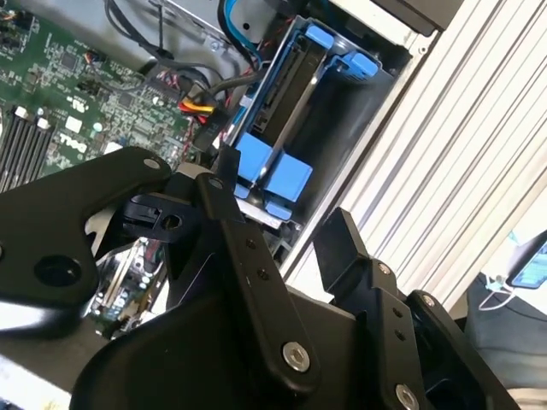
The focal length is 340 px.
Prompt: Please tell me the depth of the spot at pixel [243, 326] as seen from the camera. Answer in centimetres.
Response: 6.8 cm.

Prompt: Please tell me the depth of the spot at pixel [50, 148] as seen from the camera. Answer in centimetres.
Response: 33.5 cm.

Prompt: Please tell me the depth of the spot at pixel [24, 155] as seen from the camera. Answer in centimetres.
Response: 33.6 cm.

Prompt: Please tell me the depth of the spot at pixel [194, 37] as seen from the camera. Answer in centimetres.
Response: 32.4 cm.

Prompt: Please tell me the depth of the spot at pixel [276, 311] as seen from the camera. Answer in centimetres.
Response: 7.0 cm.

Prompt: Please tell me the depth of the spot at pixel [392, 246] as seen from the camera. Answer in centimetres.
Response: 42.0 cm.

